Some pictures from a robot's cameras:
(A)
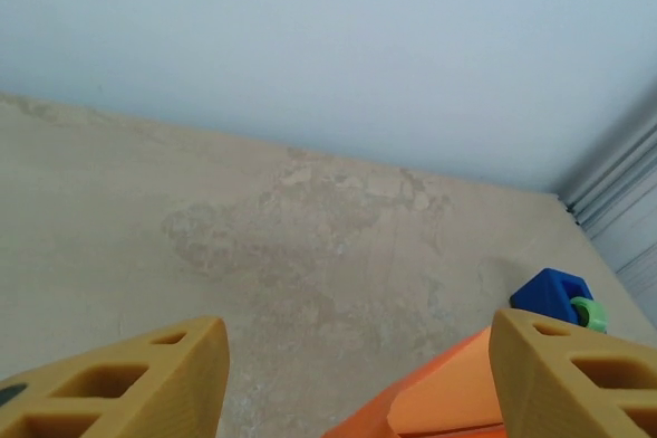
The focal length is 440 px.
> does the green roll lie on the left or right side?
right
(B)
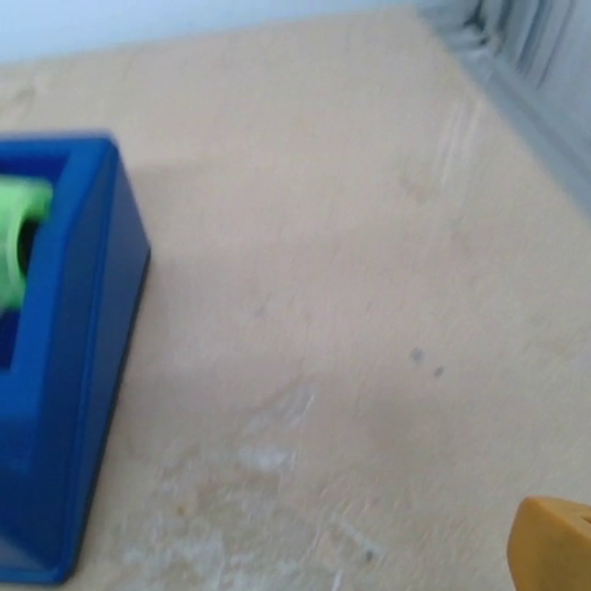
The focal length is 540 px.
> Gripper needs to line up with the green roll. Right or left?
left
